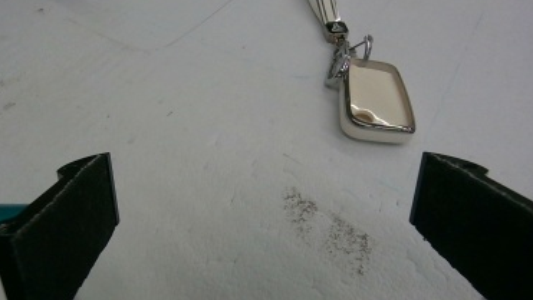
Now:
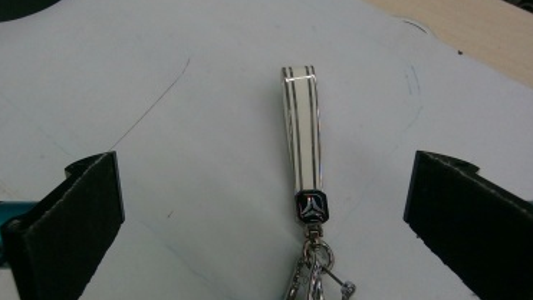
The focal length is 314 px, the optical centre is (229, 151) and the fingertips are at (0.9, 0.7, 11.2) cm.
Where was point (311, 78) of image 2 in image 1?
out of view
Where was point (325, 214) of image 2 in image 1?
[345, 30]
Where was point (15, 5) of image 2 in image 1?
out of view
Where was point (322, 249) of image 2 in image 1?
[346, 43]
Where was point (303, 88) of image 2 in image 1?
out of view
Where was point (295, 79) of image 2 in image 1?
out of view
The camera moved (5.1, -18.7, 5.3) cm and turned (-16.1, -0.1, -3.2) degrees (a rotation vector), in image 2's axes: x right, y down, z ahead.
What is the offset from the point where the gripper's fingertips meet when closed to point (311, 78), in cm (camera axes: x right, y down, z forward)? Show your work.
In image 1: out of view, so can't triangulate
Depth by eye ≈ 17.1 cm
Right of the camera = (x - centre x) · depth / focal length = (311 - 229) · 17.1 / 314 = 4.5 cm
Down from the camera = (y - centre y) · depth / focal length = (78 - 151) · 17.1 / 314 = -4.0 cm
Offset = (right, down, depth) - fingertips = (4.5, -4.0, 17.1) - (0.9, 0.7, 11.2) = (3.6, -4.7, 5.9) cm
Would the fingertips close on that exact spot? no
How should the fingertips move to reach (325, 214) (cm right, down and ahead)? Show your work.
In image 1: (345, 30)
Lens distortion: small
With the camera's turn undone = (345, 30) rotated by (16.1, 0.1, 3.2) degrees = (376, -79)
Parallax in y = -79 - 214 = -293 px
Pixels from centre = -79 - 151 = -230 px
Depth = (focal length · move down - pixels from centre · move ahead) / parallax = (314 · (-18.7) - (-230) · 5.3) / (-293) = (-5871.8 - (-1219)) / (-293) = -4652.8 / (-293) = 15.9 cm
Right of the camera = (x - centre x) · depth / focal length = (325 - 229) · 15.9 / 314 = 4.9 cm
Down from the camera = (y - centre y) · depth / focal length = (214 - 151) · 15.9 / 314 = 3.2 cm
Offset = (right, down, depth) - fingertips = (4.9, 3.2, 15.9) - (0.9, 0.7, 11.2) = (4.0, 2.5, 4.7) cm
Would the fingertips close on that exact spot? no
